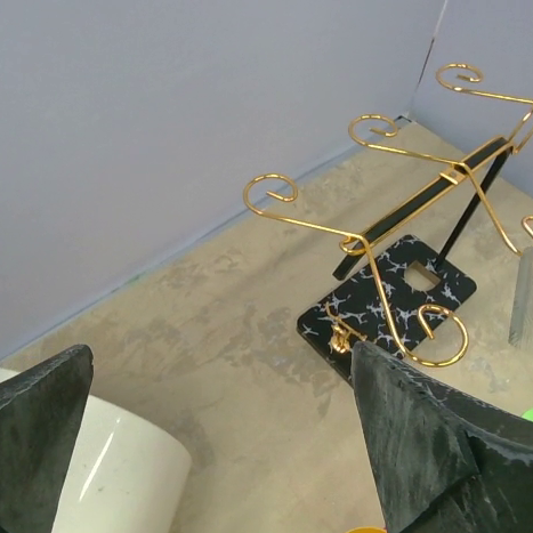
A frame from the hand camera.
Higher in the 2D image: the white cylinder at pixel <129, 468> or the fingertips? the fingertips
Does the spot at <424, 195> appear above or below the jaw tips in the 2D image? above
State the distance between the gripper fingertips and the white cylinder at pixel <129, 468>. approximately 25.4cm
